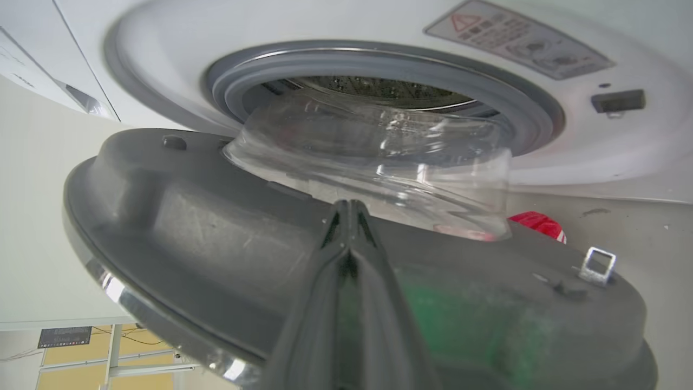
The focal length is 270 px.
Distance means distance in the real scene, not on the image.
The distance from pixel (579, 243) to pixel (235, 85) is 65.4cm.
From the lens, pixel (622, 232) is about 46.3cm away.
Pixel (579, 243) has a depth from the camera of 51.0cm.
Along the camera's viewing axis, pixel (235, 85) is 18.5cm out.
